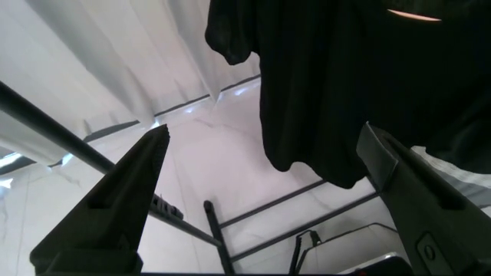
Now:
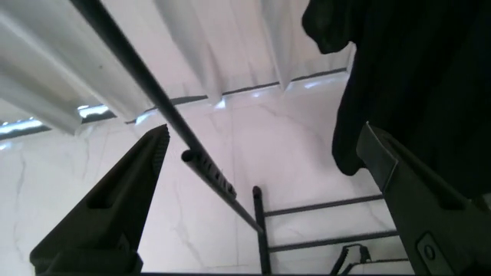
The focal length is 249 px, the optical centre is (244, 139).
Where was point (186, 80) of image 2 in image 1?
[111, 108]
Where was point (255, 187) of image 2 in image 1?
[205, 202]
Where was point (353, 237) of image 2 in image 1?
[304, 225]
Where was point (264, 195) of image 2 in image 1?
[216, 208]
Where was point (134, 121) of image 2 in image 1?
[60, 162]
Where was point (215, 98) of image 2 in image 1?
[148, 121]
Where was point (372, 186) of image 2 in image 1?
[311, 175]
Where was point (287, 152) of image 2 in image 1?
[229, 161]
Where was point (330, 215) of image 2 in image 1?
[280, 211]
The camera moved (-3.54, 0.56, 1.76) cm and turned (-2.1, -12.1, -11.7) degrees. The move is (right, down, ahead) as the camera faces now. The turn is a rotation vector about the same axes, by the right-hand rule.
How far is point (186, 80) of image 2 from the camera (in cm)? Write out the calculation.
In image 1: (111, 108)
Lens distortion: small
Corrected for the turn = (111, 108) rotated by (2.1, 12.1, 11.7) degrees = (181, 82)
Shift in x = 181 - 186 = -5 px, too small to triangulate
Depth by eye ~ 141.8 cm
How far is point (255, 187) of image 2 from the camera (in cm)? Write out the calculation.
In image 1: (205, 202)
Lens distortion: small
Corrected for the turn = (205, 202) rotated by (2.1, 12.1, 11.7) degrees = (247, 188)
Shift in x = 247 - 255 = -8 px, too small to triangulate
Depth by eye ~ 115.0 cm
